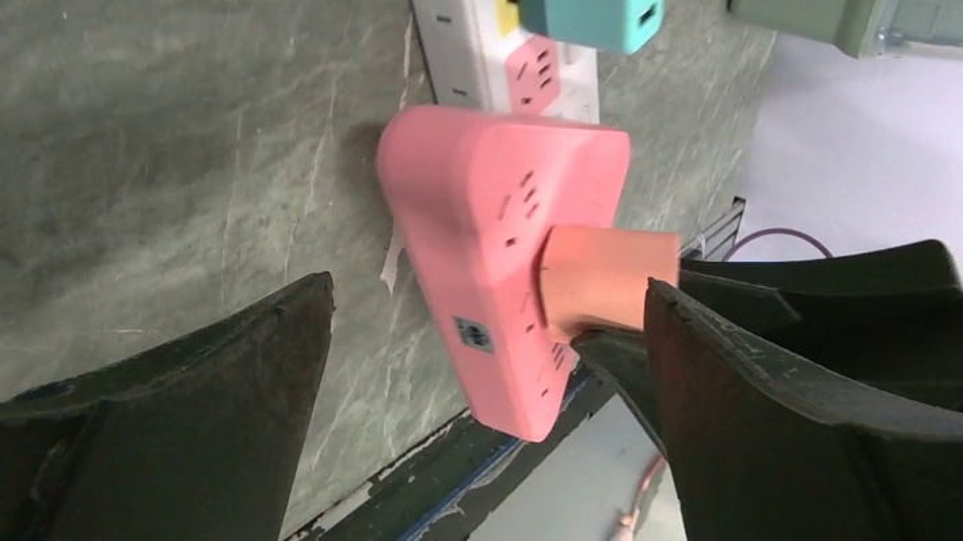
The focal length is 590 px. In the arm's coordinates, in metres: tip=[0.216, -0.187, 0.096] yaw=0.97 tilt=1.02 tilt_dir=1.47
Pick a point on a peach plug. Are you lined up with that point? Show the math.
Peach plug: at (609, 277)
Spot straight below the gripper: (283, 203)
Offset right in the picture ≈ 0.043 m
Offset up in the picture ≈ -0.013 m
Picture right, in the arm's axes = (cos(yaw), sin(yaw)) = (cos(0.97), sin(0.97)) = (0.565, 0.825)
Picture up, in the arm's axes = (-sin(yaw), cos(yaw)) = (-0.825, 0.565)
Move = offset right × picture right + offset up × picture up = 0.043 × (0.565, 0.825) + (-0.013) × (-0.825, 0.565) = (0.035, 0.028) m
Goal = tip + move = (0.216, -0.187) + (0.035, 0.028) = (0.251, -0.159) m
Length of the move = √(0.035² + 0.028²) = 0.045 m
Lined up (within 0.02 m)? 0.045 ≥ 0.02, so no
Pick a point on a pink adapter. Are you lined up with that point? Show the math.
Pink adapter: at (494, 229)
Spot straight below the gripper: (283, 203)
Offset right in the picture ≈ 0.016 m
Offset up in the picture ≈ 0.007 m (measured in the arm's xy plane; from this camera angle, the point appears below the landing spot)
Picture right, in the arm's axes = (cos(yaw), sin(yaw)) = (cos(0.97), sin(0.97)) = (0.565, 0.825)
Picture up, in the arm's axes = (-sin(yaw), cos(yaw)) = (-0.825, 0.565)
Move = offset right × picture right + offset up × picture up = 0.016 × (0.565, 0.825) + 0.007 × (-0.825, 0.565) = (0.003, 0.017) m
Goal = tip + move = (0.216, -0.187) + (0.003, 0.017) = (0.219, -0.170) m
Length of the move = √(0.003² + 0.017²) = 0.017 m
Lined up (within 0.02 m)? 0.017 < 0.02, so yes
